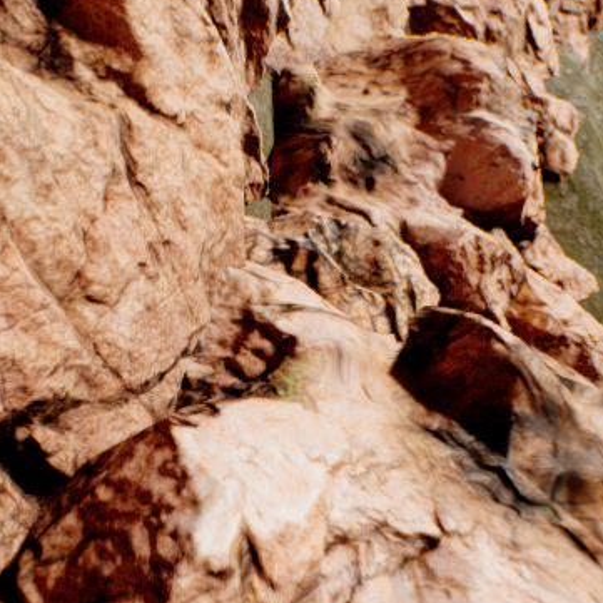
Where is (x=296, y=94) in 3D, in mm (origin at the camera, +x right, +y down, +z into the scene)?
(-256, -5166, 14404)

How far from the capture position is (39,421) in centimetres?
621

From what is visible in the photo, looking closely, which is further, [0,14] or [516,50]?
[516,50]

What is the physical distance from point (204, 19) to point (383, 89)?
808 cm

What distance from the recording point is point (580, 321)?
50.7ft

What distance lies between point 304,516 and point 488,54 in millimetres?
14432

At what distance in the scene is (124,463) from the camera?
5966 millimetres

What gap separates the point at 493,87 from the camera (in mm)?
15227

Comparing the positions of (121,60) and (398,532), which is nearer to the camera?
(398,532)

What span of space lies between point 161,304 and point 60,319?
5.75 ft

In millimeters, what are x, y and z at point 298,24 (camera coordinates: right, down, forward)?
(-253, -7757, 16339)

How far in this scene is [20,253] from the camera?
6.15 meters

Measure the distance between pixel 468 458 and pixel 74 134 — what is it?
7.55m

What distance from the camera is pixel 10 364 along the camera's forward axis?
581cm

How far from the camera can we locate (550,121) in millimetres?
19510

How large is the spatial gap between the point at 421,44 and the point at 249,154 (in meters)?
7.47

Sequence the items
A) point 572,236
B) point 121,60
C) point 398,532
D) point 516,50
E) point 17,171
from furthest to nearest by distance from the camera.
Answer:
point 516,50 > point 572,236 > point 121,60 > point 398,532 > point 17,171

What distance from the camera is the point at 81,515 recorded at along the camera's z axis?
5587 millimetres

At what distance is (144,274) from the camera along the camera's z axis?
24.7 ft

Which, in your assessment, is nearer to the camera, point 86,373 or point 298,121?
point 86,373

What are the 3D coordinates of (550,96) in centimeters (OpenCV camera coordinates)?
(870, -717, 2144)

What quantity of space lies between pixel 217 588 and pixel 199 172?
6186mm

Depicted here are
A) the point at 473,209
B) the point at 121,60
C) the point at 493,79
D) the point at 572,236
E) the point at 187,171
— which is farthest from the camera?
the point at 572,236
